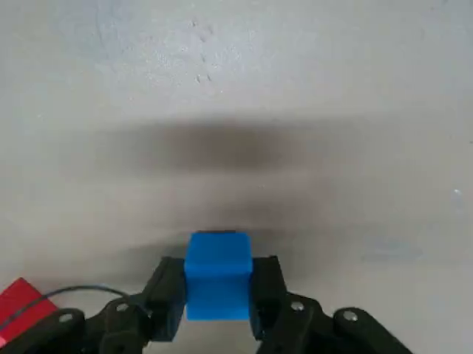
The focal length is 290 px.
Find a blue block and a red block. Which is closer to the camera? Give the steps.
Blue block: pixel (219, 262), depth: about 12.8 cm
Red block: pixel (20, 293), depth: about 18.2 cm
Comparison: 12.8 < 18.2
Answer: blue block
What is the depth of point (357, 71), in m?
0.16
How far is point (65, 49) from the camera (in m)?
0.15
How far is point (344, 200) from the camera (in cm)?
17.8
